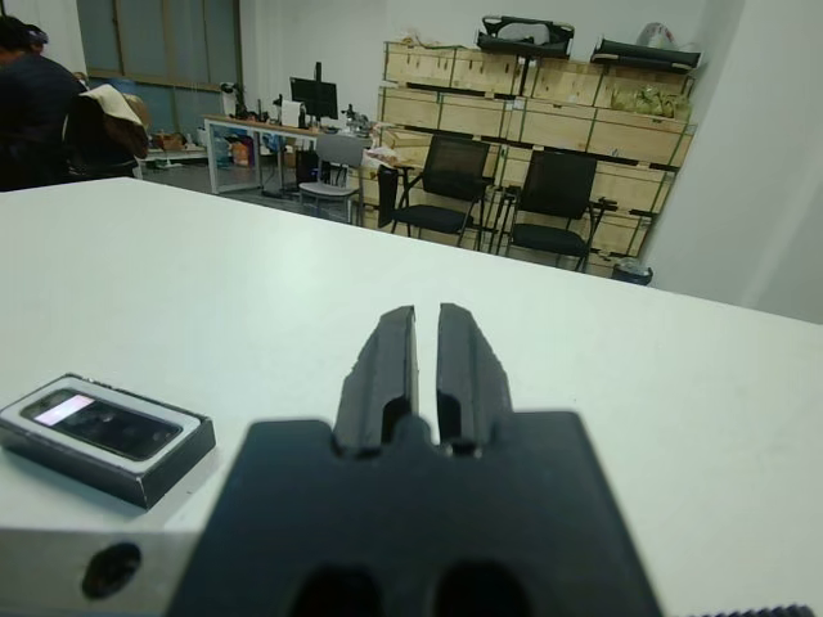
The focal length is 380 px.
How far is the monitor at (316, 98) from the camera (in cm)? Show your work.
True span ≈ 43.5 cm
Endpoints: (292, 95), (336, 101)
Span in the image = √((336 - 292)² + (101 - 95)²) = 44 px
Depth = focal length × true span / span in the image = 380 × 43.5 / 44 = 375.7 cm
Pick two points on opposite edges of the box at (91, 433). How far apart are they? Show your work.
True span ≈ 10.9 cm
Endpoints: (10, 405), (191, 468)
Span in the image = √((191 - 10)² + (468 - 405)²) = 192 px
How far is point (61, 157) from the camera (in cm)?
177.3
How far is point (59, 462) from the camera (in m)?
0.20
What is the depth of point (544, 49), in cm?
238.7
